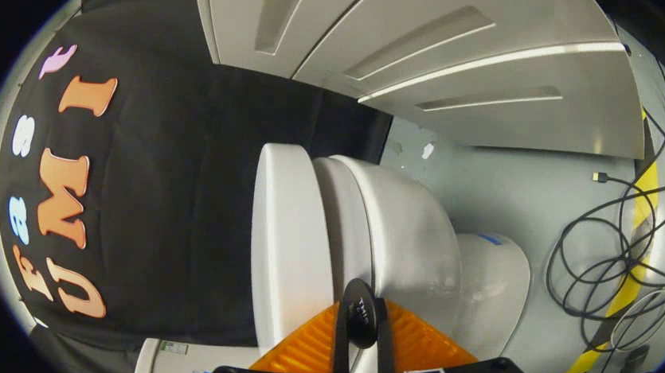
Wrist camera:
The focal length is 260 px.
### Estimate the camera's range to the point at (206,359).
40.1 cm

### Please tell me the depth of the point at (194,127) as seen from the camera.
84.4 cm

### Estimate, in the real 3D scene, the distance from the point at (206,359) to the point at (166,273).
61.3 cm

### What's the camera depth reading for the point at (177,207)?
85.6 cm

### Please determine how far apart the point at (194,127) and the point at (177,207) are.
34.0 cm

### How much distance separates the camera from the point at (492,23)?
11.0 cm

### What's the range from the camera to the point at (233,322)?
103.4 cm

### how far away is the point at (166,273) from the camera in this shot
86.1 cm

